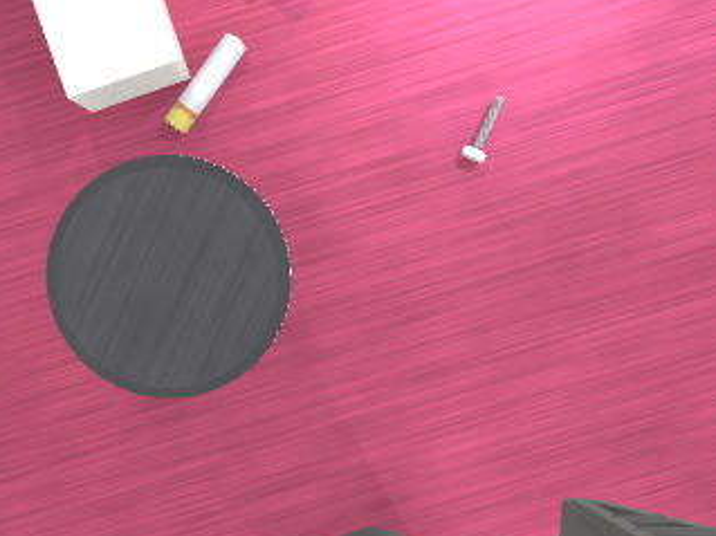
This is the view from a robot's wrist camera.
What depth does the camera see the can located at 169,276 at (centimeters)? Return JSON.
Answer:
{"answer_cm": 23}
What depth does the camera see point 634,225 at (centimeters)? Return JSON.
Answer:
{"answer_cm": 36}
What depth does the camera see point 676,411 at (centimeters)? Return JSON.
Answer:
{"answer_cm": 37}
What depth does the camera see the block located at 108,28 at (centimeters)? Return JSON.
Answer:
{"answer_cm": 29}
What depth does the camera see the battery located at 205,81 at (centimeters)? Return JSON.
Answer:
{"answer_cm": 33}
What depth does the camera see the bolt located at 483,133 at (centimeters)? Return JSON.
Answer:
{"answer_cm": 35}
